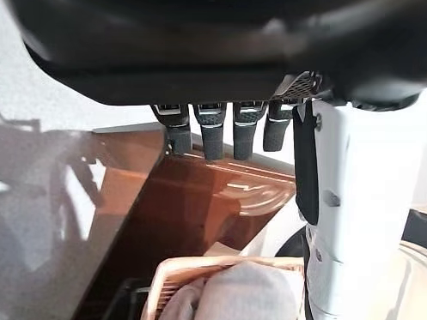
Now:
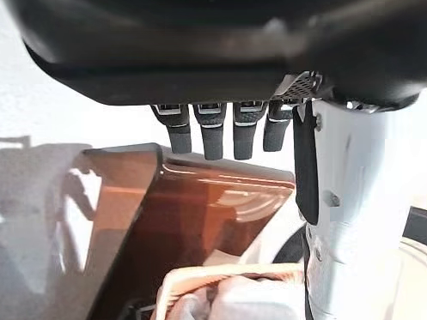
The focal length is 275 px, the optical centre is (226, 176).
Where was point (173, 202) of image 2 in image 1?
[177, 188]
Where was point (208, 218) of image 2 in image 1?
[211, 209]
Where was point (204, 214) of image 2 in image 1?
[208, 204]
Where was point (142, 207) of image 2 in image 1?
[143, 192]
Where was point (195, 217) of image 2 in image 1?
[198, 205]
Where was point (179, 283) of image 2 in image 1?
[175, 272]
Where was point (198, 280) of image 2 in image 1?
[196, 269]
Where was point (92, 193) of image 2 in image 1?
[96, 172]
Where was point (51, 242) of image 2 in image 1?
[53, 218]
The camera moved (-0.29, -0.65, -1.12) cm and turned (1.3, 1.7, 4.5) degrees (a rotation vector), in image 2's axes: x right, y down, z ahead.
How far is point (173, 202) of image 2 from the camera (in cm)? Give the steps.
In image 1: (177, 188)
Lens distortion: small
Corrected for the turn = (177, 188) rotated by (-1.3, -1.7, -4.5) degrees = (170, 198)
Shift in y = 198 − 202 = -4 px, too small to triangulate
Estimated depth ≈ 36.5 cm
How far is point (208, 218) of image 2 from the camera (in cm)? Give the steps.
In image 1: (211, 209)
Lens distortion: small
Corrected for the turn = (211, 209) rotated by (-1.3, -1.7, -4.5) degrees = (206, 217)
Shift in x = 206 − 208 = -2 px, too small to triangulate
Estimated depth ≈ 43.8 cm
